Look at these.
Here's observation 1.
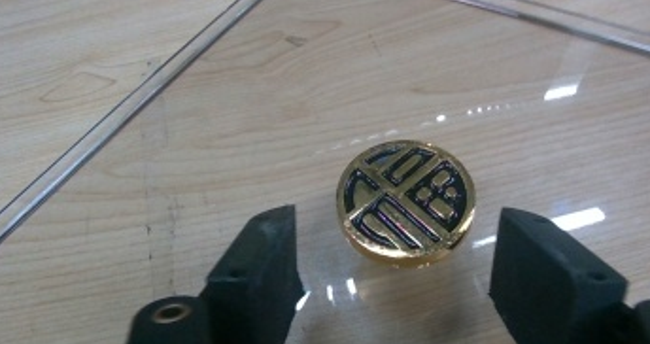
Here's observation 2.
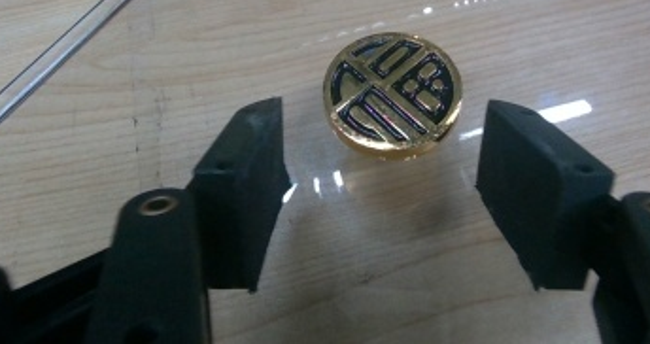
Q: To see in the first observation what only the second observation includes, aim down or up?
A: Down
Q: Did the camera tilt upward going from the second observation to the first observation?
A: Yes
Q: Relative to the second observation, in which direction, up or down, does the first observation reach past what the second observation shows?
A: Up
